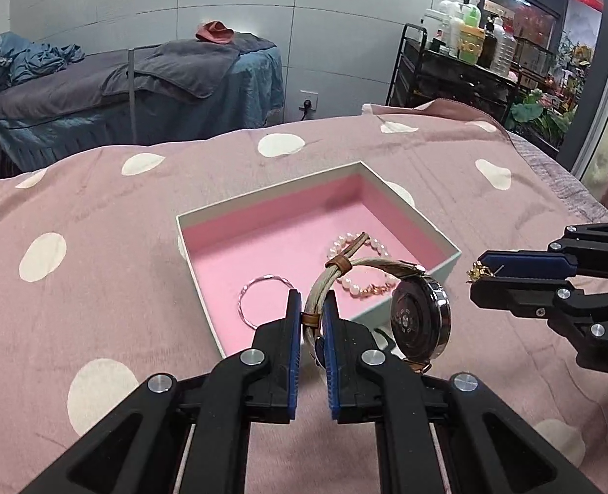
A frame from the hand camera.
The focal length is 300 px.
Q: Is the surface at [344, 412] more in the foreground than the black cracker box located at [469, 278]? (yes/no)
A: I don't see a black cracker box.
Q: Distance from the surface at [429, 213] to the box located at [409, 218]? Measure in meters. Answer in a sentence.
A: The direct distance between the box located at [409, 218] and the surface at [429, 213] works out to 0.073 meters.
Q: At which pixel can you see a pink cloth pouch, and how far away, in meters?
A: No pink cloth pouch in view, so I can't say.
